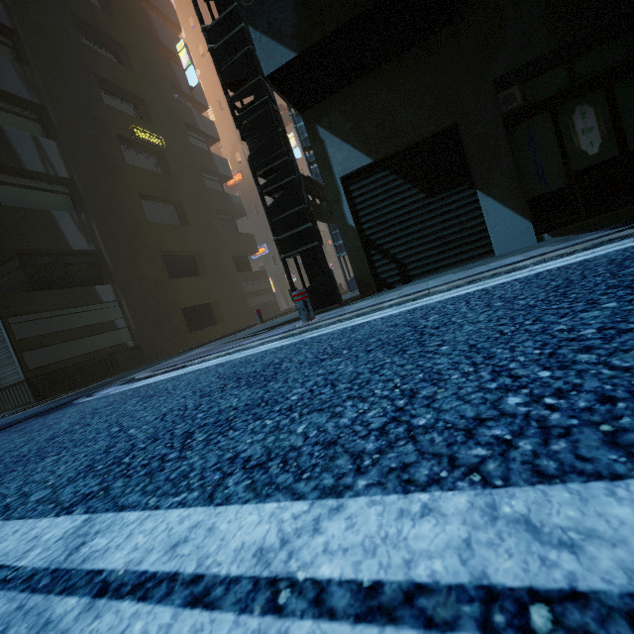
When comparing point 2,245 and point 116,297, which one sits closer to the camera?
point 2,245

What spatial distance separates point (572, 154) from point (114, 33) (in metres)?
23.3

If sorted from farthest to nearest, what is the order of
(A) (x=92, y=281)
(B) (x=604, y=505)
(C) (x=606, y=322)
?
1. (A) (x=92, y=281)
2. (C) (x=606, y=322)
3. (B) (x=604, y=505)

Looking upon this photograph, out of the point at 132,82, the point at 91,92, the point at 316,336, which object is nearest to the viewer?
the point at 316,336

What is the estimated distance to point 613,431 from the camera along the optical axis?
64cm

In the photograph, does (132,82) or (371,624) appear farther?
(132,82)

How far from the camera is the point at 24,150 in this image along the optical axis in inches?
455

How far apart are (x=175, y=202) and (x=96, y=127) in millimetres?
4728

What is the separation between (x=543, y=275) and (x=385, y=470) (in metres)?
2.57

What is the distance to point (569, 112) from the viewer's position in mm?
5402

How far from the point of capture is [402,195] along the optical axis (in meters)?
6.26

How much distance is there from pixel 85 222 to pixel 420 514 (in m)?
16.2

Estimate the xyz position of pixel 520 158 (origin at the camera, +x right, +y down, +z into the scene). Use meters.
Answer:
(3.67, -2.87, 5.72)

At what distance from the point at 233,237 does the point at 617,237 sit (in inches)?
853

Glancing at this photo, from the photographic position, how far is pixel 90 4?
16.4 meters

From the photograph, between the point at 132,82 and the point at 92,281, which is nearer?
the point at 92,281

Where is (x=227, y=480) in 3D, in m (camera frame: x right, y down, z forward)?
(-0.28, 0.50, 0.97)

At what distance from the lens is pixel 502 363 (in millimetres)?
1151

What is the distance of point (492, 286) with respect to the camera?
288 centimetres

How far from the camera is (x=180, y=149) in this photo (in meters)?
19.8

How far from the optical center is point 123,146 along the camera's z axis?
16500mm

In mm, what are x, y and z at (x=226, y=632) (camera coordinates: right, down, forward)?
(-142, 493, 496)

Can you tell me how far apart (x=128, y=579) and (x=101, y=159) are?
60.0ft
